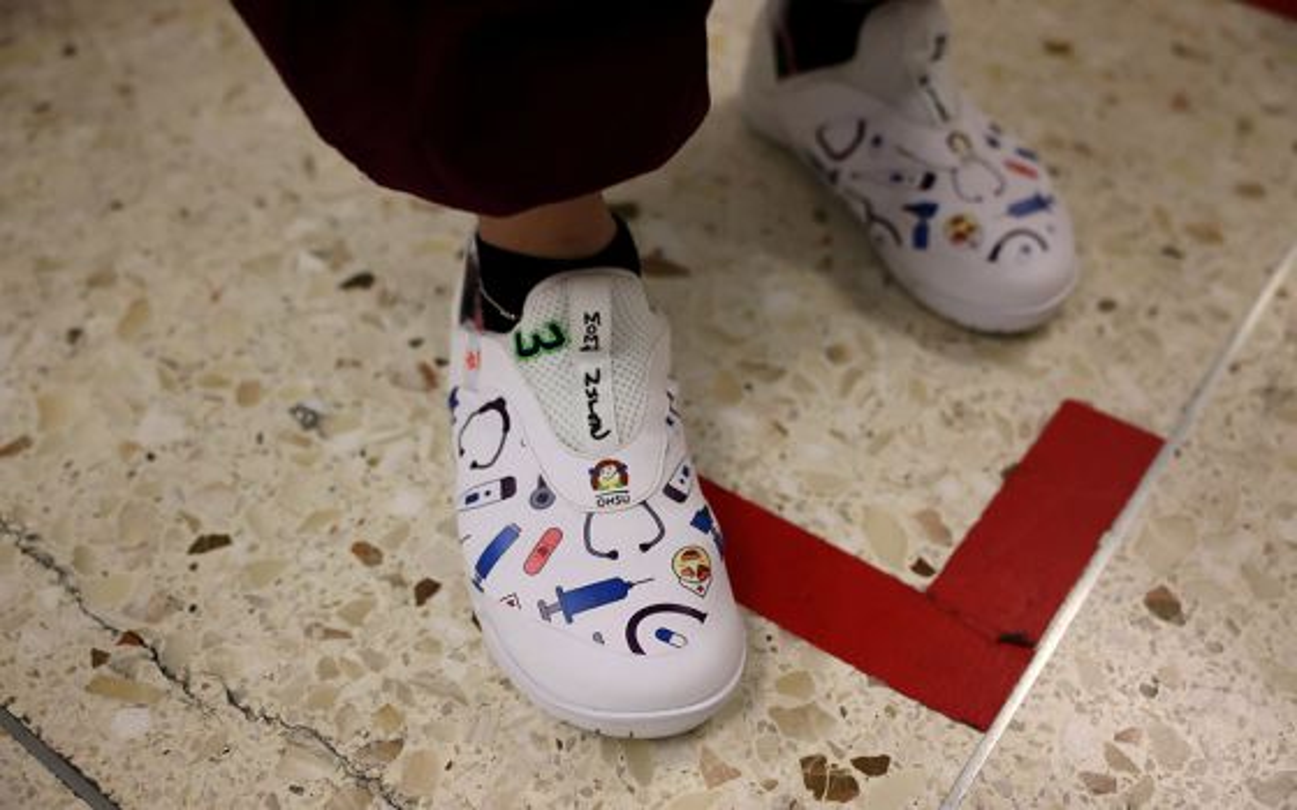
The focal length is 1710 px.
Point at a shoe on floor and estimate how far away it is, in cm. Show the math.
Pixel: (589, 514)
Opposite edges: (538, 288), (645, 737)
Apparent size = sqrt((645 - 538)^2 + (737 - 288)^2) = 462 px
Physical size ≈ 17.2 cm
Distance from the camera = focal length * physical size / apparent size = 1710 * 17.2 / 462 = 63.7 cm
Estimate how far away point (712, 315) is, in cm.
78.0
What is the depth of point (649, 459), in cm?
64.5
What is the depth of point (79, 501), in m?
0.697
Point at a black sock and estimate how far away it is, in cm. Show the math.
Pixel: (531, 271)
Opposite edges: (466, 297), (633, 244)
Apparent size = sqrt((633 - 466)^2 + (297 - 244)^2) = 175 px
Physical size ≈ 6.8 cm
Distance from the camera = focal length * physical size / apparent size = 1710 * 6.8 / 175 = 66.4 cm
